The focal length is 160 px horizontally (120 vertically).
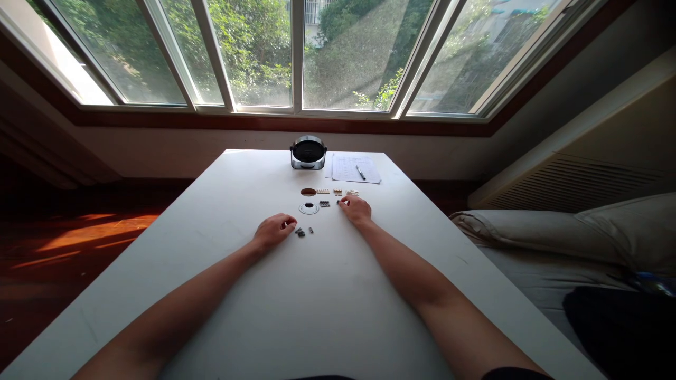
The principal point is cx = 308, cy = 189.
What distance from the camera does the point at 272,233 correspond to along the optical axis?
0.402 metres

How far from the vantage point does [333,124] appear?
1453 millimetres

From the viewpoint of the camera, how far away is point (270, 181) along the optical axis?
27.30 inches

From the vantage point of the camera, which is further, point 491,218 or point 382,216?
point 491,218

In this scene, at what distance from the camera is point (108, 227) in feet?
4.911

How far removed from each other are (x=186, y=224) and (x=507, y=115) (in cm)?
227.3

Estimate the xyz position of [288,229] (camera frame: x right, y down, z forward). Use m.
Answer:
(-0.052, 0.142, 0.435)

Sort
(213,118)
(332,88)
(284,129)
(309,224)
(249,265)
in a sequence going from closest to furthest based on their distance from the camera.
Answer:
(249,265) < (309,224) < (332,88) < (213,118) < (284,129)

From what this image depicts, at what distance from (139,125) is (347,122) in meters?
1.826

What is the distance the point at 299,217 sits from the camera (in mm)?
518

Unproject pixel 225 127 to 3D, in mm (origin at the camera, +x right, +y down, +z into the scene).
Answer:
(-730, -723, 1452)

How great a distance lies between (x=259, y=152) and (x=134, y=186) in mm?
1722

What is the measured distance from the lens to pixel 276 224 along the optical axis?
41.7 centimetres

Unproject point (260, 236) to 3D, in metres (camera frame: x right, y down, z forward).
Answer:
(-0.114, 0.150, 0.394)

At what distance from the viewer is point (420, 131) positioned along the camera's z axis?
1471 millimetres

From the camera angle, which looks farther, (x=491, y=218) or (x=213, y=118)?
(x=213, y=118)

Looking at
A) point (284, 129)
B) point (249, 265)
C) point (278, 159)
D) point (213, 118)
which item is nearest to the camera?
point (249, 265)

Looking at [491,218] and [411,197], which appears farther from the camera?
[491,218]

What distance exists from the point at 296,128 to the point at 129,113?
54.52 inches

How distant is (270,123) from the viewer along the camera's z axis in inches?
56.81

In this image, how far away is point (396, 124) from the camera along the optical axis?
136.5cm

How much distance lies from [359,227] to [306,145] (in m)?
0.472

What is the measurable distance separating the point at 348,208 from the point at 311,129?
136.6 cm
